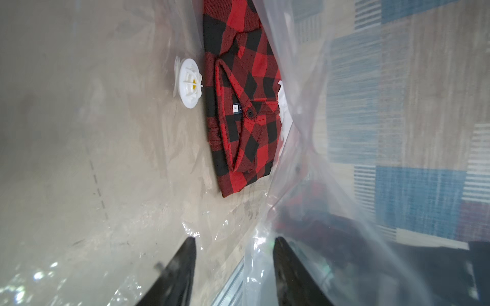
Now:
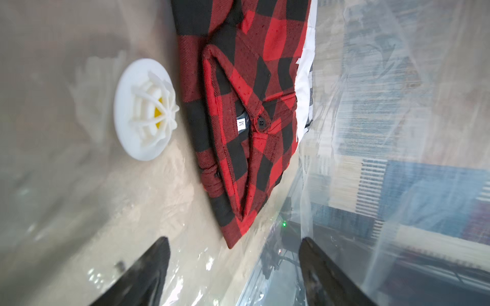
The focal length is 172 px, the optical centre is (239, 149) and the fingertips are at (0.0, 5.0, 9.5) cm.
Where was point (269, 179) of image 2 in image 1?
[256, 157]
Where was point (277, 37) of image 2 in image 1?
[261, 63]
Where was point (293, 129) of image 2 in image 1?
[277, 128]
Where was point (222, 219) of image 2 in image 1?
[219, 170]
